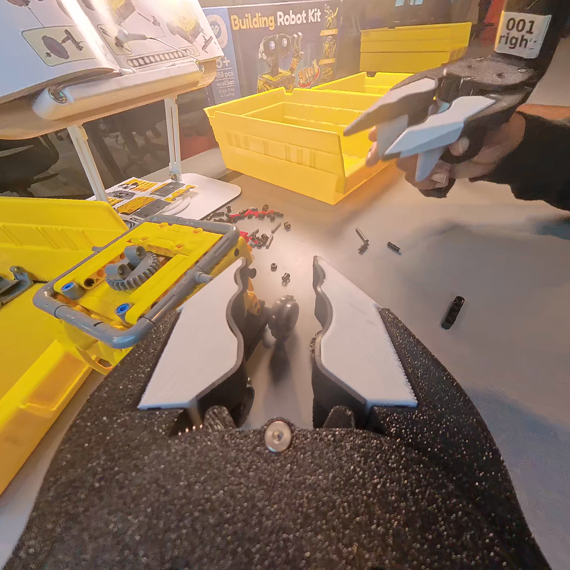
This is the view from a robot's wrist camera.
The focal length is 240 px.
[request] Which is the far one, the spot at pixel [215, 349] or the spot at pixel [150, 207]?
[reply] spot at pixel [150, 207]
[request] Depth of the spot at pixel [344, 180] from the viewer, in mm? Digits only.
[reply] 325
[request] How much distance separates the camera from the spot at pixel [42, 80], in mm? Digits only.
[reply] 192
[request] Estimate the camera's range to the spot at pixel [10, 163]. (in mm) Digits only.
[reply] 1386
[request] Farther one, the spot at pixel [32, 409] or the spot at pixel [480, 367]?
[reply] spot at pixel [480, 367]
